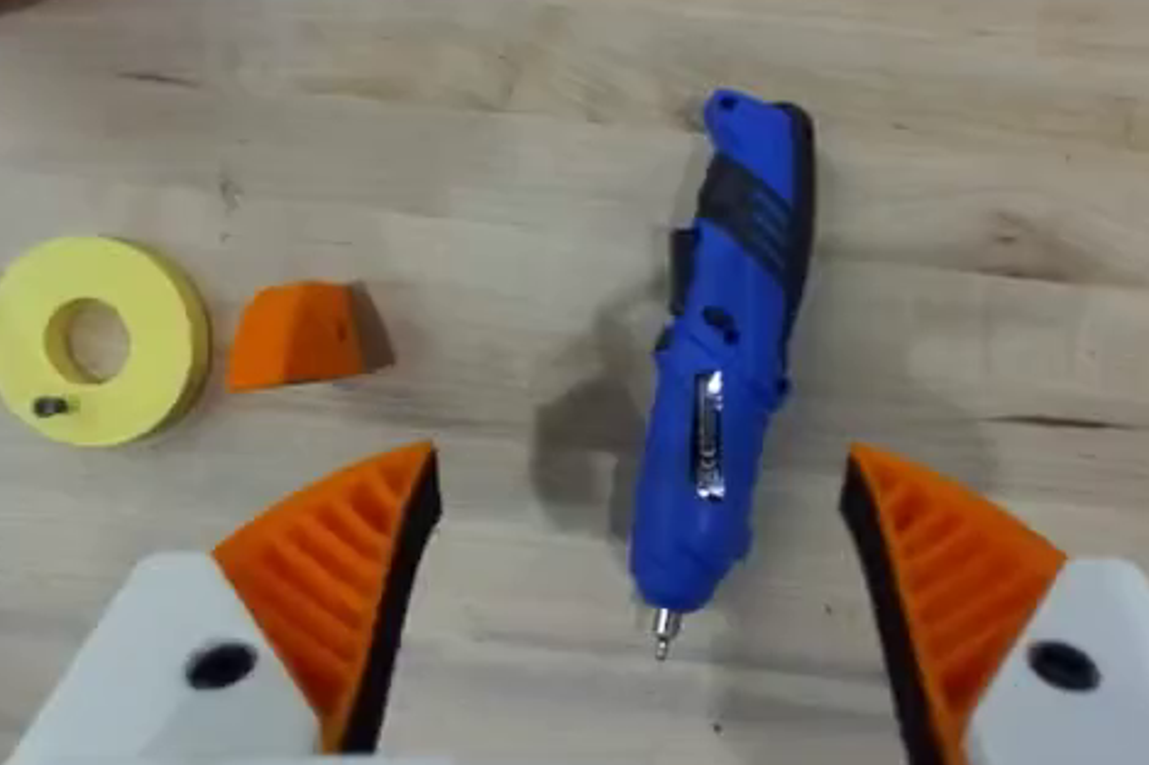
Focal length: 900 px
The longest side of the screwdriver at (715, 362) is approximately 224 millimeters.
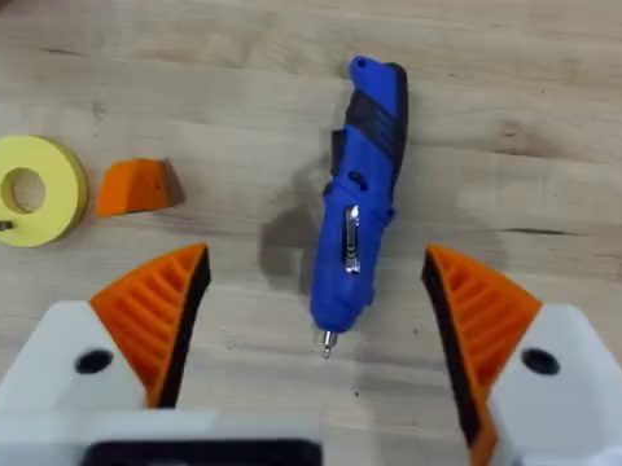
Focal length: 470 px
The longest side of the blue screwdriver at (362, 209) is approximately 221 millimeters.
